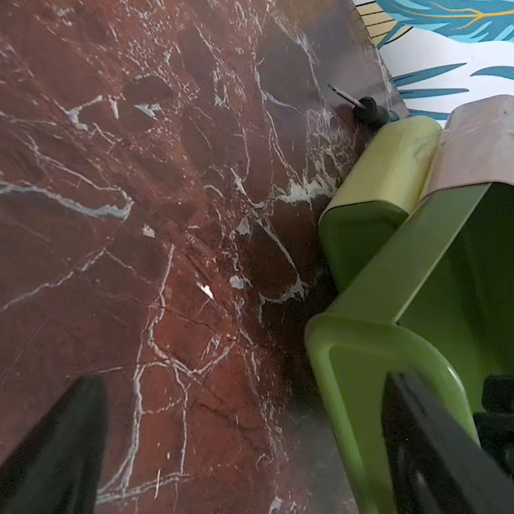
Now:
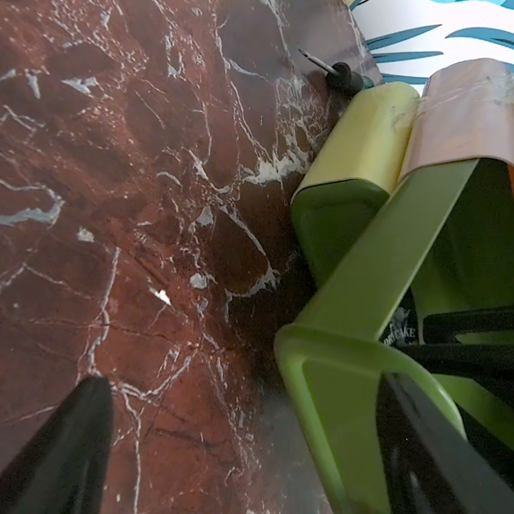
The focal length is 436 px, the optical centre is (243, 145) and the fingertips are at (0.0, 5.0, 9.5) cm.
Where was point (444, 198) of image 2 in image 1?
[459, 213]
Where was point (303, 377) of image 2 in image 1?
[329, 364]
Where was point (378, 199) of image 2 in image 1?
[398, 218]
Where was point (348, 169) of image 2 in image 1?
[372, 192]
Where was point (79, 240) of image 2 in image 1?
[143, 234]
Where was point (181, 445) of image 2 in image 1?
[220, 422]
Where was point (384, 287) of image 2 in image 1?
[398, 286]
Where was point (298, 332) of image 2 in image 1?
[326, 320]
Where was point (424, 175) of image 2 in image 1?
[442, 196]
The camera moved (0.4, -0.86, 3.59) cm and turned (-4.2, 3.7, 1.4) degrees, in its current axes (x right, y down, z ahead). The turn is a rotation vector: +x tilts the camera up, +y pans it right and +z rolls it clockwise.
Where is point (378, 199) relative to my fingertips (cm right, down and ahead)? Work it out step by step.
In image 1: (398, 218)
Lens distortion: small, but non-square pixels can throw off triangulation
Depth by eye ≈ 27.0 cm
Right of the camera ≈ 8.4 cm
Down from the camera ≈ 3.1 cm
From the fingertips = (right, down, depth) − fingertips = (8.4, 3.1, 27.0) − (0.0, 5.0, 9.5) = (8.4, -1.9, 17.5) cm
Between the fingers? no
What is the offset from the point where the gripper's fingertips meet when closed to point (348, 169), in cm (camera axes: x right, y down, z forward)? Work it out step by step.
In image 1: (372, 192)
Lens distortion: small, but non-square pixels can throw off triangulation
Depth by eye ≈ 29.2 cm
Right of the camera = (x − centre x) × depth / focal length = (348 − 243) × 29.2 / 436 = 7.0 cm
Down from the camera = (y − centre y) × depth / focal length = (169 − 145) × 29.2 / 436 = 1.6 cm
From the fingertips = (right, down, depth) − fingertips = (7.0, 1.6, 29.2) − (0.0, 5.0, 9.5) = (7.0, -3.4, 19.7) cm
Between the fingers? no
